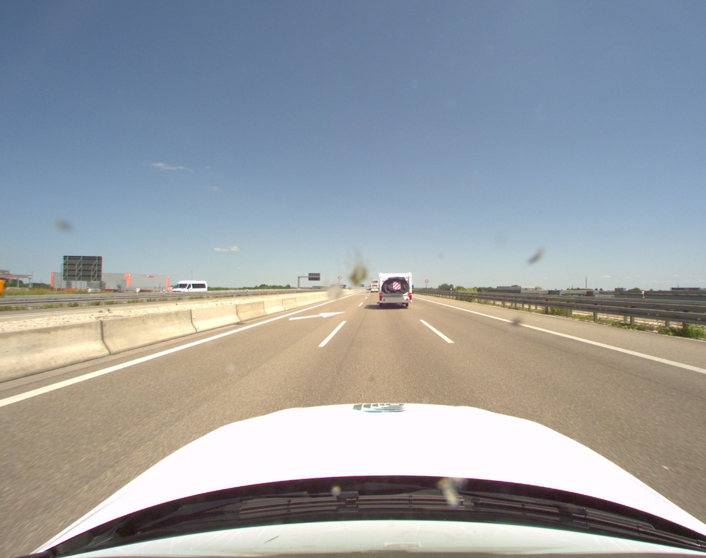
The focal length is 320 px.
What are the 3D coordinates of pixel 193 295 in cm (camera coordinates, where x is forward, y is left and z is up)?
(4407, 2138, -220)

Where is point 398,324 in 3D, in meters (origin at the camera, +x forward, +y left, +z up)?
(12.55, -1.85, -1.82)

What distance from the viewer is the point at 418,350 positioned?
7293 millimetres

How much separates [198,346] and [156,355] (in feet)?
3.96

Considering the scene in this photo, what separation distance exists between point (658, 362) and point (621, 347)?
155cm

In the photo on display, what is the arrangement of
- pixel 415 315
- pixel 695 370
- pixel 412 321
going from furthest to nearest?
pixel 415 315, pixel 412 321, pixel 695 370

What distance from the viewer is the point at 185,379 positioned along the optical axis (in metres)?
5.51

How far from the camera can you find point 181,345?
28.7 feet

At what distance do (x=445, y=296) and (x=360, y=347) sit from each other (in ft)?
122

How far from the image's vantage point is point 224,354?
7549mm

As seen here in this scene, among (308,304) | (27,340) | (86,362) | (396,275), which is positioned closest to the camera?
(27,340)

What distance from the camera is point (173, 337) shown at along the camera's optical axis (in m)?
10.0

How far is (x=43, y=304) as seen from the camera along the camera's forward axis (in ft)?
82.3

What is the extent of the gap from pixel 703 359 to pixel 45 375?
12542 mm

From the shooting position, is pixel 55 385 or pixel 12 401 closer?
pixel 12 401

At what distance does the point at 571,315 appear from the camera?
52.6 feet

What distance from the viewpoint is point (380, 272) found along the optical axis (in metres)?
21.0

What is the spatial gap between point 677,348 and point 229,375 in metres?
9.98

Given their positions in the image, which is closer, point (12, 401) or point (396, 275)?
point (12, 401)

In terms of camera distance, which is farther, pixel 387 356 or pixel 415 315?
pixel 415 315

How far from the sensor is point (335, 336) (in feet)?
32.3

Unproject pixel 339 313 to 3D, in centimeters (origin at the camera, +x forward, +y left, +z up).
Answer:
(1862, 76, -203)

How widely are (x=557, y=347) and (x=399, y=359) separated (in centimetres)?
413
